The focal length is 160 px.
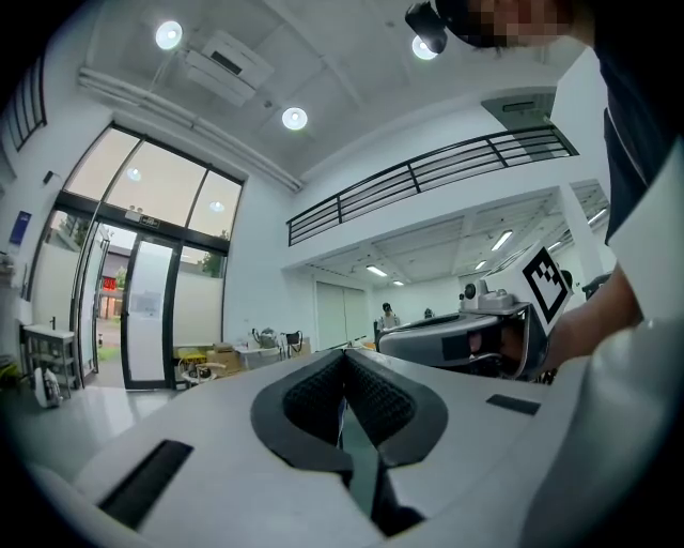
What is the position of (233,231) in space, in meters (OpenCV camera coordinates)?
(-2.789, -1.052, 3.545)

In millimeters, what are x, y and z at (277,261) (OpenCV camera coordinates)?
(-1874, -327, 4332)

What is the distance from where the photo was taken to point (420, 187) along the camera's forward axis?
2.877 meters

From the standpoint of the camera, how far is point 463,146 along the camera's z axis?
2394 millimetres

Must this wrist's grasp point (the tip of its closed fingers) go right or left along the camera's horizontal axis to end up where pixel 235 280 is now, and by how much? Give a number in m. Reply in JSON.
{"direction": "left", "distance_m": 2.488}

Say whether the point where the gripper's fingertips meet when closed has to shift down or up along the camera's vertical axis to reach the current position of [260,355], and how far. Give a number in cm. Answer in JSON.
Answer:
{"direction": "down", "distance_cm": 172.2}

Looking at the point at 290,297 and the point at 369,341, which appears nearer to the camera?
the point at 290,297

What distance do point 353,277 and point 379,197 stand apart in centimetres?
428.8

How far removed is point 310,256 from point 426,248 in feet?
10.610

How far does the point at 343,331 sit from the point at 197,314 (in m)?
5.037

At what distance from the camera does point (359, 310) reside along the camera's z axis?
7.639 m

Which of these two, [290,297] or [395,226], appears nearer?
[395,226]

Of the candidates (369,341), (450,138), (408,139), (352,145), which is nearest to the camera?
(450,138)

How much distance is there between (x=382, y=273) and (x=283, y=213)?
3784mm

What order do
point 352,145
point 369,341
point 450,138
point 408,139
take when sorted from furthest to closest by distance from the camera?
point 369,341
point 352,145
point 408,139
point 450,138

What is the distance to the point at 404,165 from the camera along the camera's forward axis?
299.3cm

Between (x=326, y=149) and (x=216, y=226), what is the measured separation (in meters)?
3.999

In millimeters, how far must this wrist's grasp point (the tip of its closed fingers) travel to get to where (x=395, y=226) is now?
3075

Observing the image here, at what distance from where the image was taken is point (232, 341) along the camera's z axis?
9.577ft

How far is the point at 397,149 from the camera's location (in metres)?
3.404

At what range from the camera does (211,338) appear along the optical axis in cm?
270.7

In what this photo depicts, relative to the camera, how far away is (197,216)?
9.494 ft

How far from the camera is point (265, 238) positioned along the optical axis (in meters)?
4.139

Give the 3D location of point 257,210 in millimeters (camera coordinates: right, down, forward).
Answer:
(-2439, -1770, 4038)

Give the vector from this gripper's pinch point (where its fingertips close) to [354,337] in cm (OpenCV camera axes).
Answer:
(44.9, 279.5, 670.8)

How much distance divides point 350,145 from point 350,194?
6.571ft

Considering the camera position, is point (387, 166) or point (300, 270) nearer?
point (387, 166)
